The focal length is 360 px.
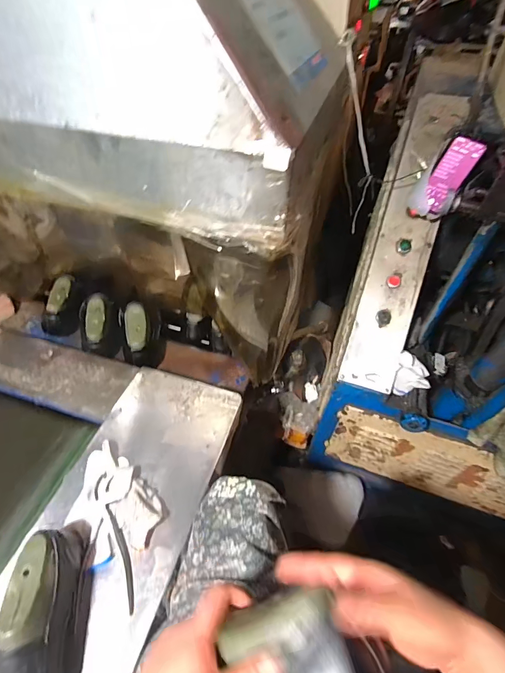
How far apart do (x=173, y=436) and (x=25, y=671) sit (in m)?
0.331

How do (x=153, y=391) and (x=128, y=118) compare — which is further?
(x=153, y=391)

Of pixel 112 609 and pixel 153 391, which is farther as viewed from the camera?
pixel 153 391

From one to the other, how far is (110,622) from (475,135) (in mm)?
1072

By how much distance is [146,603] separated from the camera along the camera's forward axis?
47.9 cm

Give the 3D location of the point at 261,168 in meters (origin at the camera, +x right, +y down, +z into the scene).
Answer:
(0.011, -0.226, 0.481)

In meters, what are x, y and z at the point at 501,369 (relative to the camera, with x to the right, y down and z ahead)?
(0.537, 0.071, 0.791)

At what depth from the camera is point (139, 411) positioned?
66.5 cm

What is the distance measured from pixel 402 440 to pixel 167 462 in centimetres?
65.9

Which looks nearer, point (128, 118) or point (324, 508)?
point (128, 118)

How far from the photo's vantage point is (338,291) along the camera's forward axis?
1.747 meters

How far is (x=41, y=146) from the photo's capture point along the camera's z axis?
556 mm

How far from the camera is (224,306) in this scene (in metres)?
0.728

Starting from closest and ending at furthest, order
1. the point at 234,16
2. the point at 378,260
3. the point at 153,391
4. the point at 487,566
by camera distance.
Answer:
the point at 234,16
the point at 153,391
the point at 378,260
the point at 487,566

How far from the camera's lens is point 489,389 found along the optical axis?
0.843 metres

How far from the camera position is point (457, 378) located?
94.0cm

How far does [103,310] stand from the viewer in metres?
0.828

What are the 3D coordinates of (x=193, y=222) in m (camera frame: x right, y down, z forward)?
(-0.098, -0.187, 0.585)

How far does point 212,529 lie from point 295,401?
657 millimetres

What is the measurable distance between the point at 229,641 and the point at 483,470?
85.3 cm

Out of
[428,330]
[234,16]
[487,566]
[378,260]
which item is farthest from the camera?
[487,566]

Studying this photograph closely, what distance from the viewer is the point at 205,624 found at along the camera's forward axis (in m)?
0.322

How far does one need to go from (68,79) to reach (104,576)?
69.0cm
